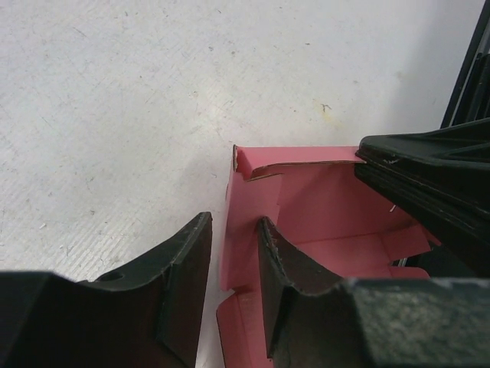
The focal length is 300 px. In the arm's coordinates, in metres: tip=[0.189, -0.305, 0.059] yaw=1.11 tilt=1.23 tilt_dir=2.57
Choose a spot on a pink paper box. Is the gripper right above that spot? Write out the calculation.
Pink paper box: pixel (305, 188)
Spot straight below the gripper: (233, 222)
Error right in the image ≈ 0.038 m
Error up in the image ≈ 0.020 m
Image right, in the arm's axes = (cos(yaw), sin(yaw)) = (cos(1.11), sin(1.11)) = (0.445, 0.896)
Image up, in the arm's axes = (-sin(yaw), cos(yaw)) = (-0.896, 0.445)
Move = error right × image right + error up × image up = 0.038 × (0.445, 0.896) + 0.020 × (-0.896, 0.445) = (-0.001, 0.043) m
Goal = tip + move = (0.189, -0.305) + (-0.001, 0.043) = (0.188, -0.262) m
Length of the move = √((-0.001)² + 0.043²) = 0.043 m
Lined up (within 0.02 m)? 0.043 ≥ 0.02, so no
